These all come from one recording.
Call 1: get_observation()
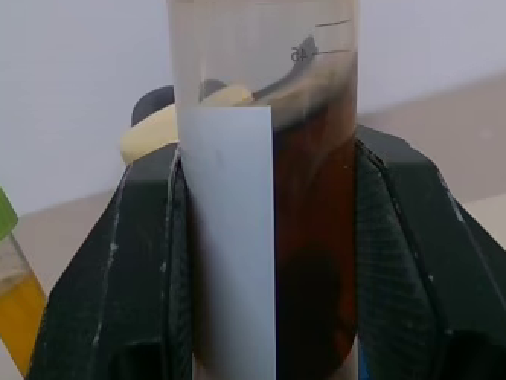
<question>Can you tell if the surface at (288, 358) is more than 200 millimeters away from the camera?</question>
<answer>No</answer>
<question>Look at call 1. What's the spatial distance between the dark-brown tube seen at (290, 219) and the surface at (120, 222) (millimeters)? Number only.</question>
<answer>21</answer>
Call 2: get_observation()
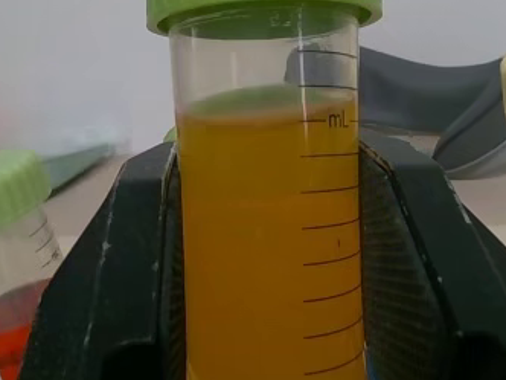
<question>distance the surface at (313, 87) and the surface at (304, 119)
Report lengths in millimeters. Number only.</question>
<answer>5</answer>
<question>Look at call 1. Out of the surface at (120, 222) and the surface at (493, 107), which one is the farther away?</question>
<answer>surface at (493, 107)</answer>
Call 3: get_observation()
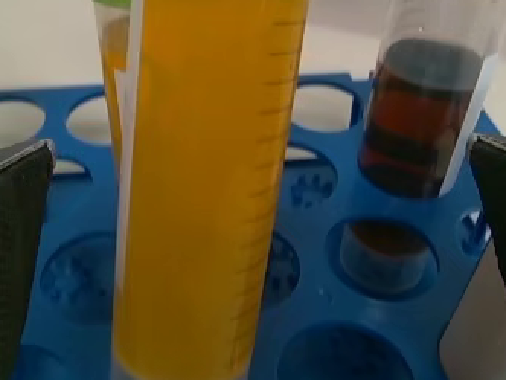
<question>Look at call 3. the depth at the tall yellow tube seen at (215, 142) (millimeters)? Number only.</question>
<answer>89</answer>
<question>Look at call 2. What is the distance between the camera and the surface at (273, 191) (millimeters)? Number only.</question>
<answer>82</answer>
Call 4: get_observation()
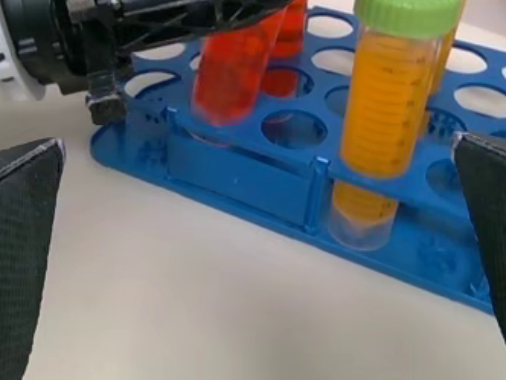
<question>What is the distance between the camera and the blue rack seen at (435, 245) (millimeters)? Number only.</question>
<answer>258</answer>
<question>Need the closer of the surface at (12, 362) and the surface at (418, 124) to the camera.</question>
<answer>surface at (12, 362)</answer>
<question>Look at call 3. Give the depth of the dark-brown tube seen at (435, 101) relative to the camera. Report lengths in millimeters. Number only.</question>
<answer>155</answer>
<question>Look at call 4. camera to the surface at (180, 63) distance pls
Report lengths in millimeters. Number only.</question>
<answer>291</answer>
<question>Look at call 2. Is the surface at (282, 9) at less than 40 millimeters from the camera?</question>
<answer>No</answer>
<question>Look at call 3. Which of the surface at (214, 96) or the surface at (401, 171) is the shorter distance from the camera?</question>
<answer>surface at (214, 96)</answer>
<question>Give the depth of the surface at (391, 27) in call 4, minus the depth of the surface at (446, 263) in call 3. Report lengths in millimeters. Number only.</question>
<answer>41</answer>
